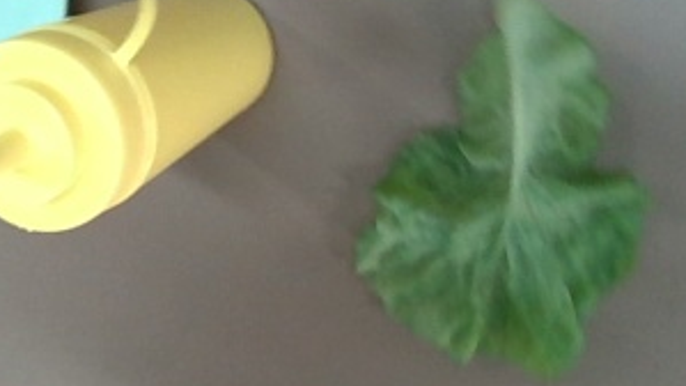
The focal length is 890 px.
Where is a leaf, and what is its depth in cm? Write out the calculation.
Position in the image: (492, 249)
Edges: (434, 341), (597, 78)
Size in pixels = √((597 − 434)² + (341 − 78)²) = 309 px
True size ≈ 14.1 cm
Depth = focal length × true size ÷ size in pixels = 890 × 14.1 ÷ 309 = 40.6 cm
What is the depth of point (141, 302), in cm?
47.5
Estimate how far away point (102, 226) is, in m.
0.468
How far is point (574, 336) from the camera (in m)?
0.390
